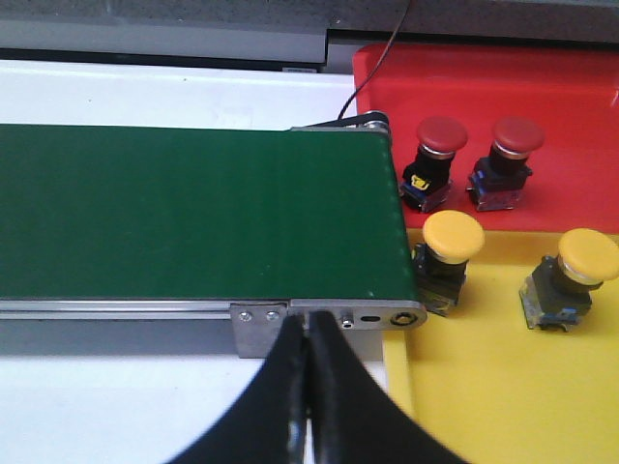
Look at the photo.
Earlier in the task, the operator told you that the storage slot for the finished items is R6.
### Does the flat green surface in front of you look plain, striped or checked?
Plain

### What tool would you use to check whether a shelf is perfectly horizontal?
A spirit level

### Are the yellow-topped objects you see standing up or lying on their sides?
They are standing upright.

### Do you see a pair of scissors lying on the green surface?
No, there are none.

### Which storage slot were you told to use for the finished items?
R6

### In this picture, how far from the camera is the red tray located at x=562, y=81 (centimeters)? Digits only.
52.8

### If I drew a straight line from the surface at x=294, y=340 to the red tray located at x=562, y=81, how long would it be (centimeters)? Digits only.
54.6

